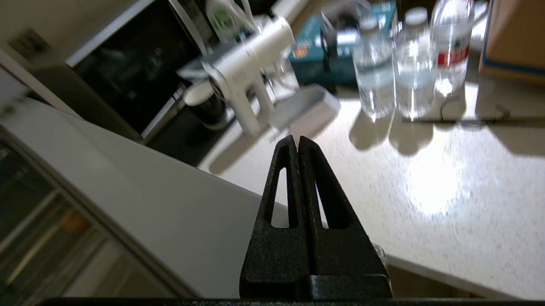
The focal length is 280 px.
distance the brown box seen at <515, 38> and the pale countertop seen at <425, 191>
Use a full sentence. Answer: A straight line from the brown box seen at <515, 38> to the pale countertop seen at <425, 191> would be 26.2 centimeters long.
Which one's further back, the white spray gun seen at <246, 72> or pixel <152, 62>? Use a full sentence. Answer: From the camera's viewpoint, the farther of the white spray gun seen at <246, 72> and pixel <152, 62> is pixel <152, 62>.
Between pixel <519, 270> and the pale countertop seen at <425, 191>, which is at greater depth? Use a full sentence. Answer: In terms of distance to the camera, between pixel <519, 270> and the pale countertop seen at <425, 191> the larger belongs to the pale countertop seen at <425, 191>.
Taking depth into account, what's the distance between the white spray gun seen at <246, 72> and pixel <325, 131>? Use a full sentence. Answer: A string stretched from the white spray gun seen at <246, 72> to pixel <325, 131> would measure 21.3 centimeters.
